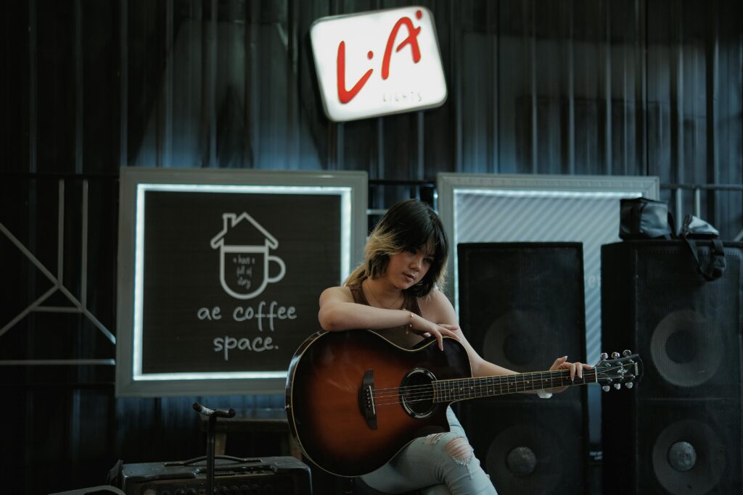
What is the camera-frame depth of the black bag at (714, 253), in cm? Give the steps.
Opposite edges: (688, 214), (718, 279)
Actual size across the view ≈ 26.3 cm
Apparent size = √((718 − 688)² + (279 − 214)²) = 72 px
Focal length ≈ 730 px
Depth = focal length × actual size ÷ apparent size = 730 × 26.3 ÷ 72 = 266.7 cm
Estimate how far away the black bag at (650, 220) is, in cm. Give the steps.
Opposite edges: (619, 223), (674, 223)
Actual size across the view ≈ 21.2 cm
Apparent size = 674 − 619 = 55 px
Depth = focal length × actual size ÷ apparent size = 730 × 21.2 ÷ 55 = 281.4 cm
